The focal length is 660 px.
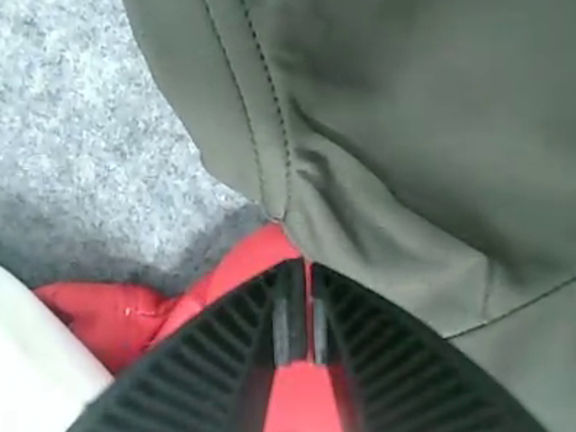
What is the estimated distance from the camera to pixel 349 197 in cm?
16.3

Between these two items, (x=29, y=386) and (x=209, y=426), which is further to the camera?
(x=29, y=386)

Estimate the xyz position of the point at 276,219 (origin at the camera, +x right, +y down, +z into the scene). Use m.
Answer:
(-0.003, 0.001, 0.169)

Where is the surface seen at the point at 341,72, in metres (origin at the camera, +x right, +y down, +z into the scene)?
(0.013, -0.035, 0.157)

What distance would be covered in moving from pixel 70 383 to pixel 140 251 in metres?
0.040

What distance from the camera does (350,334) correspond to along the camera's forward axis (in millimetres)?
108

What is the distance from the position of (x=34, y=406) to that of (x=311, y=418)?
0.229 ft

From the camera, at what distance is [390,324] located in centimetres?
10.9

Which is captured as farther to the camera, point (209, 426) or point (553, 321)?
point (553, 321)

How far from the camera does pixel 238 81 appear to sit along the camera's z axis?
15.1 cm

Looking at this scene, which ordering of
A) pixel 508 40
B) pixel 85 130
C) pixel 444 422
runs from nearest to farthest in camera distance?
pixel 444 422
pixel 508 40
pixel 85 130

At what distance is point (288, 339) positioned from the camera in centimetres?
12.1

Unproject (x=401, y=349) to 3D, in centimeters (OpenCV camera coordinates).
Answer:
(1.8, 2.1, 10.3)

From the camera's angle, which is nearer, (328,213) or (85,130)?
(328,213)

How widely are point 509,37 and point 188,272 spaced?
110 millimetres

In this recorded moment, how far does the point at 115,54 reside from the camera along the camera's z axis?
17.3 cm

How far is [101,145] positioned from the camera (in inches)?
7.22

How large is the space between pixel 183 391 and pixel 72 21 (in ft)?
0.368

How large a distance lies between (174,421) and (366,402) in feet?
0.086

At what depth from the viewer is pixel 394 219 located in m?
0.166

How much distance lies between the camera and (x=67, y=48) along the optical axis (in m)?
0.173

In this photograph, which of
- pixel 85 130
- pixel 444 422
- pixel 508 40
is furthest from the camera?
pixel 85 130

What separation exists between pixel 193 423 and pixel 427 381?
0.033 metres
